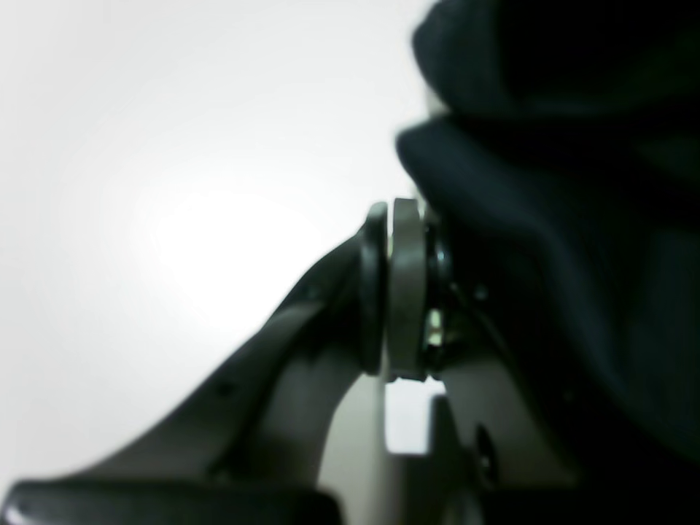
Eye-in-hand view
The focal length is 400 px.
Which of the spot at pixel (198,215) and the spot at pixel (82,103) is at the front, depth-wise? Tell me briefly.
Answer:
Going with the spot at pixel (198,215).
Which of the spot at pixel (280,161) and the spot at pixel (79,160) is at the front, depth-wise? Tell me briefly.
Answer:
Going with the spot at pixel (280,161).
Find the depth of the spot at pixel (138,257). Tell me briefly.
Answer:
145 mm from the camera.
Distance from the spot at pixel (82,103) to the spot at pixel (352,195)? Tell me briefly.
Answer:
My estimate is 116 mm.
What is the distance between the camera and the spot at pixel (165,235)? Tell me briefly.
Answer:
Roughly 144 mm.
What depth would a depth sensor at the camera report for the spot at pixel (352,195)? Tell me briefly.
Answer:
Maybe 129 mm.
